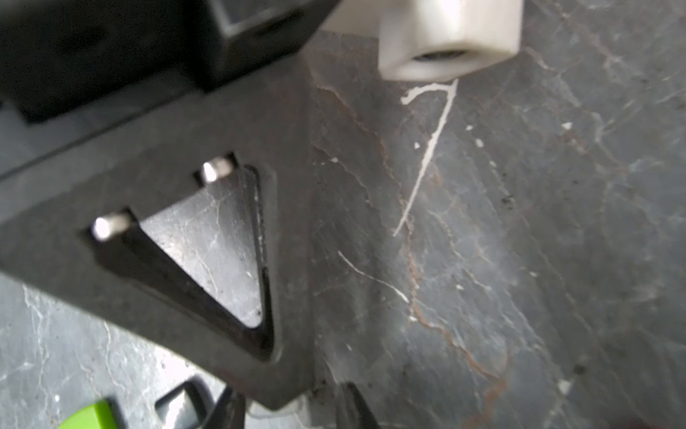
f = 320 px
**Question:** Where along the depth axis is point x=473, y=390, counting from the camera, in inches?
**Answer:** 4.9 inches.

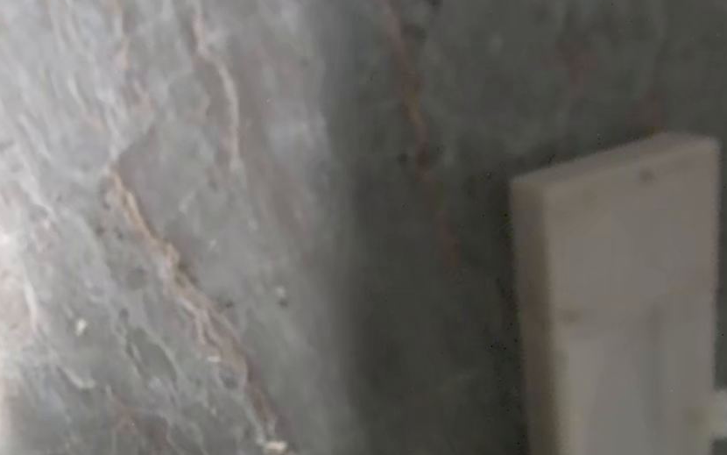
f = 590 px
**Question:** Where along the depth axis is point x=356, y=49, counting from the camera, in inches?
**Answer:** 2.9 inches.

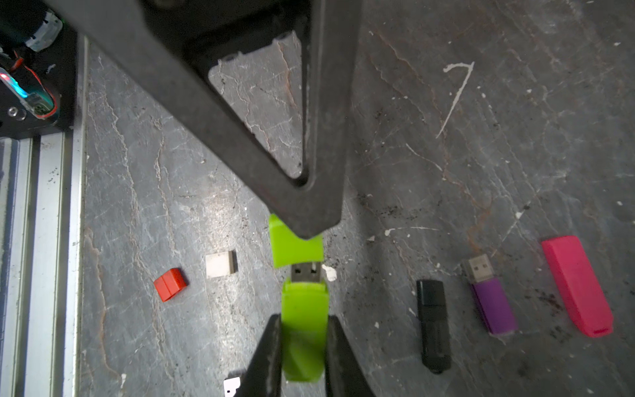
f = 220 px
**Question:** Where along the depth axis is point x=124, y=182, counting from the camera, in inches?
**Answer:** 7.3 inches.

